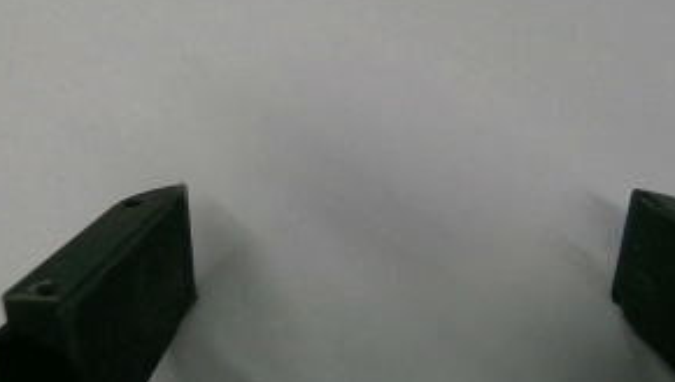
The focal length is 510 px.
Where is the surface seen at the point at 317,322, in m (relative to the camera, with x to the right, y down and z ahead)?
(-0.004, 0.025, 0.098)

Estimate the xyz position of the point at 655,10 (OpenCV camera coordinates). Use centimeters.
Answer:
(8.5, -4.8, 13.0)

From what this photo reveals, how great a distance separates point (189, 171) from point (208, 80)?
0.083ft

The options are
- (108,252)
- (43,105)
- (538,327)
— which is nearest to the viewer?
(108,252)

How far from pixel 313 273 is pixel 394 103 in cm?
4.5

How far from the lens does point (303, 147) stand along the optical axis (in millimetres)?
115

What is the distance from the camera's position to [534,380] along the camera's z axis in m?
0.092

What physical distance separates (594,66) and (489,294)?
0.066 metres

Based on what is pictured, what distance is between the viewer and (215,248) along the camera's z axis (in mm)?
105

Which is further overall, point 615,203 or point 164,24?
point 164,24

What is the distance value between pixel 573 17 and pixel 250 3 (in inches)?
3.40

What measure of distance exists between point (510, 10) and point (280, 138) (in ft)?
0.234

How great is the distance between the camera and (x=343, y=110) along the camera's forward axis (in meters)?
0.119

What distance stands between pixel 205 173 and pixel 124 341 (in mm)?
52

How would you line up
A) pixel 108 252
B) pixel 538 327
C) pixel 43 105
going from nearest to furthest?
pixel 108 252
pixel 538 327
pixel 43 105

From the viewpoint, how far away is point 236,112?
0.393 feet

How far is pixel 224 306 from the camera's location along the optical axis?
0.328 ft

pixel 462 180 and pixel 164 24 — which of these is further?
pixel 164 24

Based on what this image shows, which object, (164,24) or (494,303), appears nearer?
(494,303)

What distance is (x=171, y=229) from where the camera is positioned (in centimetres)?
7.8

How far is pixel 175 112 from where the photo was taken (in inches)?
4.73

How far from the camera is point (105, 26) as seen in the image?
133 mm

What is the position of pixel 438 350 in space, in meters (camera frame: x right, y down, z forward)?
(0.019, 0.030, 0.095)
